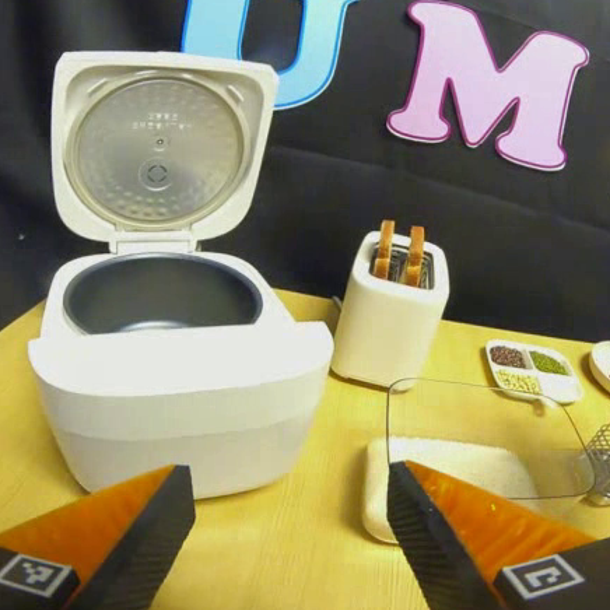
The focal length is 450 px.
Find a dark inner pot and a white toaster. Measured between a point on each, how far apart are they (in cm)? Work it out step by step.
Dark inner pot: pixel (161, 294), depth: about 53.2 cm
White toaster: pixel (389, 312), depth: about 51.6 cm
Difference in the image plane: about 27.6 cm
Depth difference = 53.2 - 51.6 = 1.6 cm
Distance = sqrt(difference in the image plane^2 + depth difference^2) = sqrt(27.6^2 + 1.6^2) = 27.6 cm
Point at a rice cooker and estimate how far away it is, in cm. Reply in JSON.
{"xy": [179, 392], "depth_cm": 26.7}
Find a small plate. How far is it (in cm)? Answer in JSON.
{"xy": [602, 368], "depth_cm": 61.4}
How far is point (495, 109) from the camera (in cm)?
67.8
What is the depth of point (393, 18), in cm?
64.6
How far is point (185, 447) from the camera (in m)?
0.29
